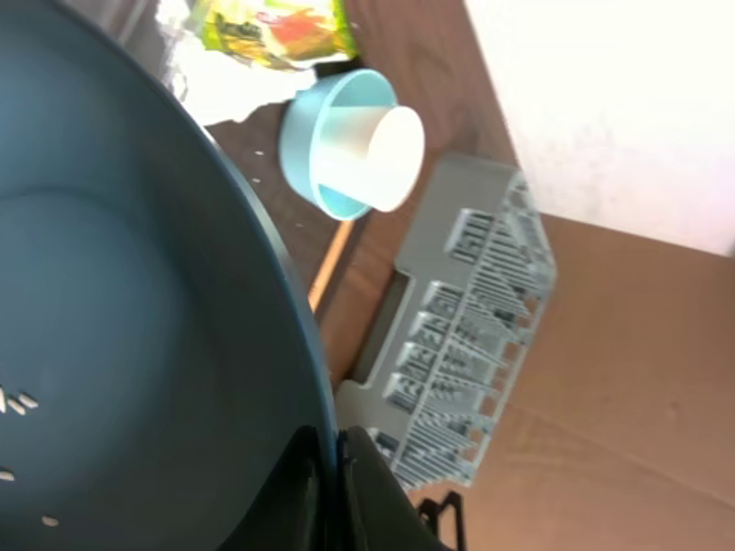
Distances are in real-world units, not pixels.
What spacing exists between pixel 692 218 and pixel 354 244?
2.241ft

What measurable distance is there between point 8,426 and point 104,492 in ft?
0.123

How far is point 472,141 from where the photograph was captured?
71.8 cm

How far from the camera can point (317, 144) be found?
0.370 metres

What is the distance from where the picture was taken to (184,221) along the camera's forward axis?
0.116 m

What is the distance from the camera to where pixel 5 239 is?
136mm

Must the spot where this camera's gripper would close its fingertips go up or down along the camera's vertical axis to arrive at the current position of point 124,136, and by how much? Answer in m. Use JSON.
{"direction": "up", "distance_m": 0.066}

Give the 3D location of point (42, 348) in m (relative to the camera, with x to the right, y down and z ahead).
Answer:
(-0.097, 0.022, 0.140)

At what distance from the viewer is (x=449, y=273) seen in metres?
0.602

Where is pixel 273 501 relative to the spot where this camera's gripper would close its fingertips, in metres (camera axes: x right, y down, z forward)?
(-0.003, -0.004, -0.029)

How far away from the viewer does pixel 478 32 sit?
0.623m

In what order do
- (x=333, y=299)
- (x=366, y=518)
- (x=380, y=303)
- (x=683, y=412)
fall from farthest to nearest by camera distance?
(x=683, y=412)
(x=380, y=303)
(x=333, y=299)
(x=366, y=518)

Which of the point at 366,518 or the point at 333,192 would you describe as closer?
the point at 366,518

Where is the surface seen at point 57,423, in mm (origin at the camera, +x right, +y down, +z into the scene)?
(-93, 45, 141)

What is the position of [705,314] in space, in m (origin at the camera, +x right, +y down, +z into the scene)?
(0.620, 0.072, 0.969)

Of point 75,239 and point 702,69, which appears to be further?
point 702,69

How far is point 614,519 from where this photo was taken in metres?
0.923

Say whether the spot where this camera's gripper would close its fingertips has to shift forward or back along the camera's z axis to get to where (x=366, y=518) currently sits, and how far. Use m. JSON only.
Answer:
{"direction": "back", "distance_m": 0.034}

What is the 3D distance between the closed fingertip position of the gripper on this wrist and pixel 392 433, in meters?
0.508

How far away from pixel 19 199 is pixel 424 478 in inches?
29.93

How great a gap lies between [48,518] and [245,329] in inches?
3.57

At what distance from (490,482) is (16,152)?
104.7 cm

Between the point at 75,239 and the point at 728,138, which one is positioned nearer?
the point at 75,239

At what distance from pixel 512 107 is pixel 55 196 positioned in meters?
0.733

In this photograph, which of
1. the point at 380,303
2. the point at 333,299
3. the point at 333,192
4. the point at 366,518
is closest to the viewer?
the point at 366,518

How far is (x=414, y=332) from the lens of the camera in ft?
1.971

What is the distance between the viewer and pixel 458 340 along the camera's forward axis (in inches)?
33.65
